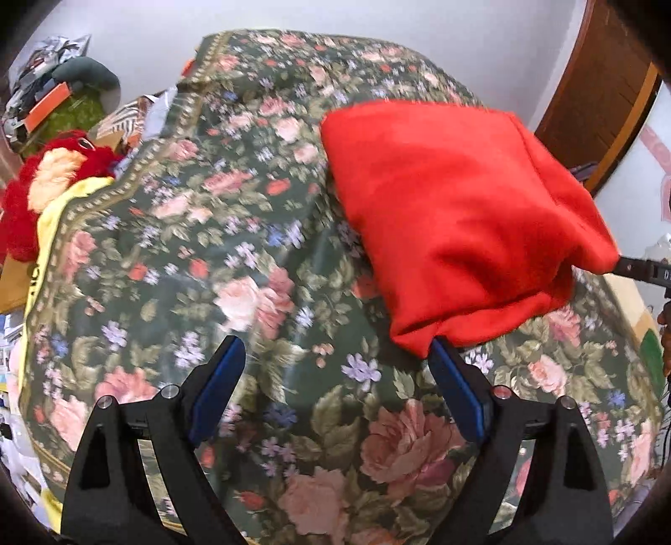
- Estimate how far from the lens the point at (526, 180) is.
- 13.8 cm
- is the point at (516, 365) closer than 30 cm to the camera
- yep
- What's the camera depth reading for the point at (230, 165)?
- 31.4 cm
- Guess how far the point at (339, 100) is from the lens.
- 32.7 cm
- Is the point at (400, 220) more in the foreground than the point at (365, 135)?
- yep
